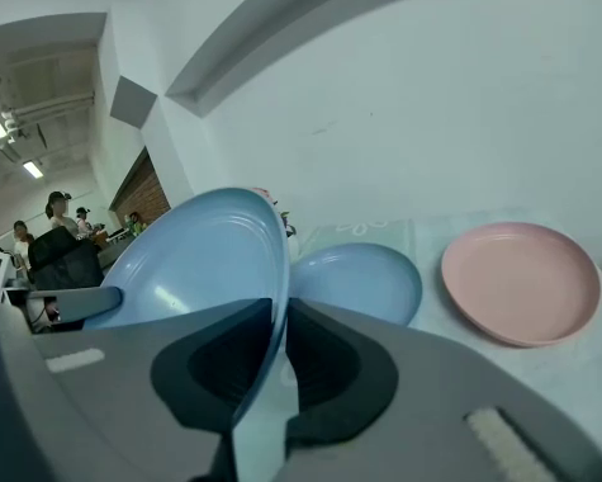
Q1. From the camera, how far is the smaller blue plate at pixel (359, 279) in cm? Tell me briefly.
A1. Around 34.9 cm.

Q2. How far does the camera sit from pixel (434, 277) in cm? Tell me briefly.
A2. Looks like 30.5 cm.

Q3. What depth does the camera see pixel (226, 227) at in cm? Tell me briefly.
A3. About 17.9 cm.

